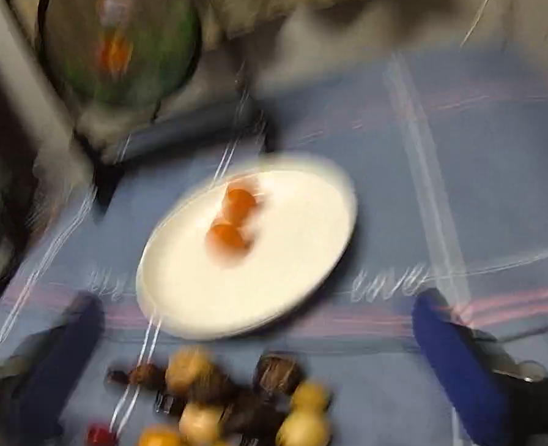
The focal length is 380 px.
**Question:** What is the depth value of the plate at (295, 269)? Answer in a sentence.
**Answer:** It's roughly 38.1 centimetres from the lens.

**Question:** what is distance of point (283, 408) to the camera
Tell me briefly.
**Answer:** Around 27.6 centimetres.

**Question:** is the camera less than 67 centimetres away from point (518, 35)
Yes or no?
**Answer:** no

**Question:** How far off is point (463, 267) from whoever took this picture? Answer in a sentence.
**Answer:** I'd say 30.1 centimetres.

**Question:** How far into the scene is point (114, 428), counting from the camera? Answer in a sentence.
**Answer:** The depth is 30.8 centimetres.

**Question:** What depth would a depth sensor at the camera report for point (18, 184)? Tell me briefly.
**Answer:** Roughly 145.8 centimetres.

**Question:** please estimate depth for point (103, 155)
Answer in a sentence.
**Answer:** It's roughly 66.3 centimetres from the lens.

